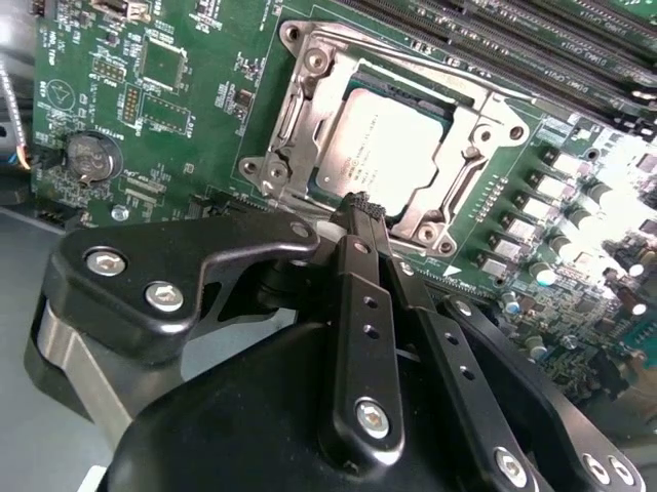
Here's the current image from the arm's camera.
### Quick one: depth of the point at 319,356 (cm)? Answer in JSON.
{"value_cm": 8.1}

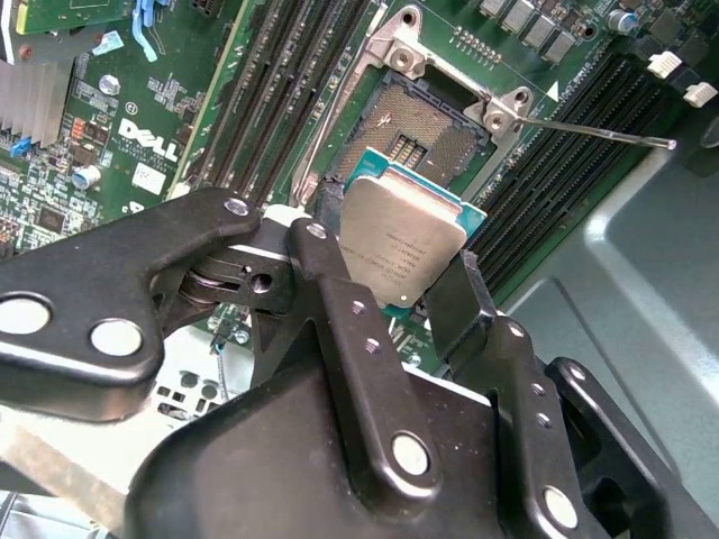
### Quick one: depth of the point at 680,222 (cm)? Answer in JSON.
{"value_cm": 17.2}

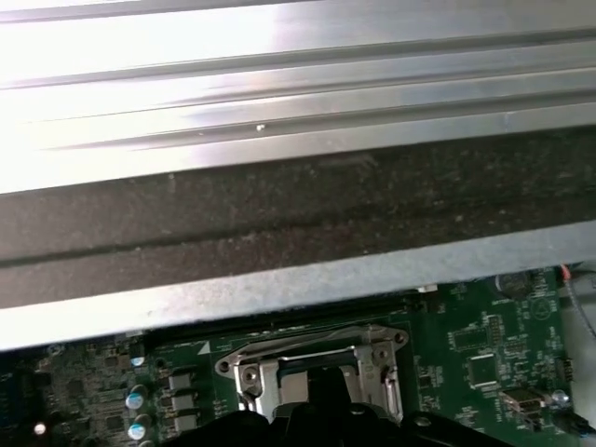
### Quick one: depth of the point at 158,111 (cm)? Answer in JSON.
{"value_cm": 21.2}

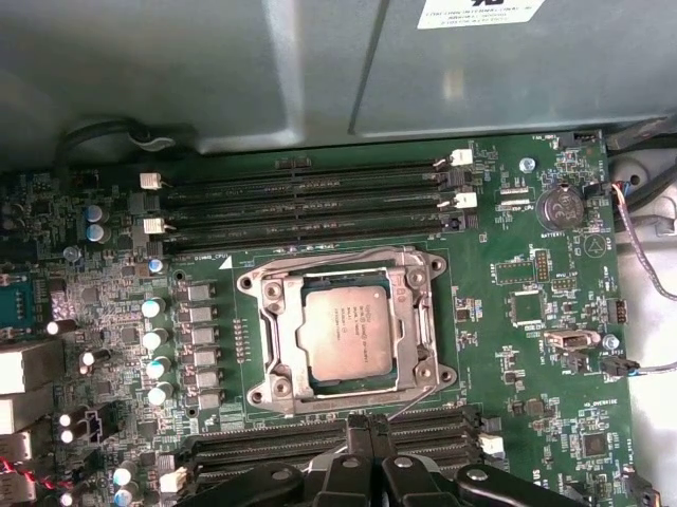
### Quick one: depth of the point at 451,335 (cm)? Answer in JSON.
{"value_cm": 21.0}

